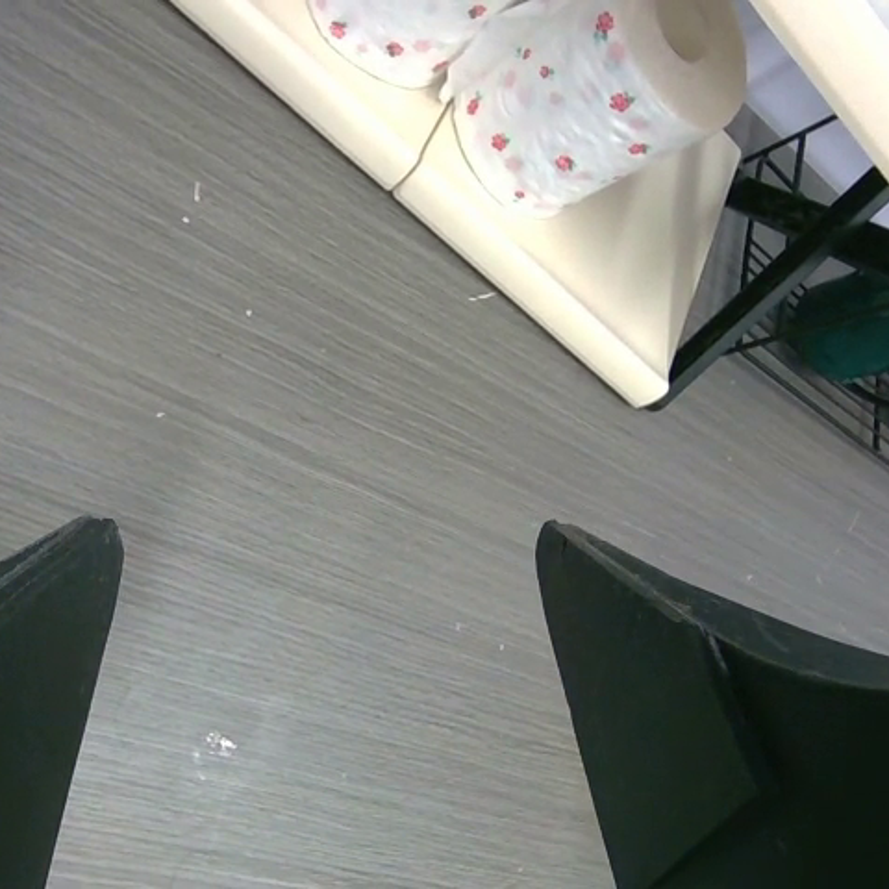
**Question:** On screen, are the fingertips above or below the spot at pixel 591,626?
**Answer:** above

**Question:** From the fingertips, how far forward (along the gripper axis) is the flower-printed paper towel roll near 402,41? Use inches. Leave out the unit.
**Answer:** 12.7

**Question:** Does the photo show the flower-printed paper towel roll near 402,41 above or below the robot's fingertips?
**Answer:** above

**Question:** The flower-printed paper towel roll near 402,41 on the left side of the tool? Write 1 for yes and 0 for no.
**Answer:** 0

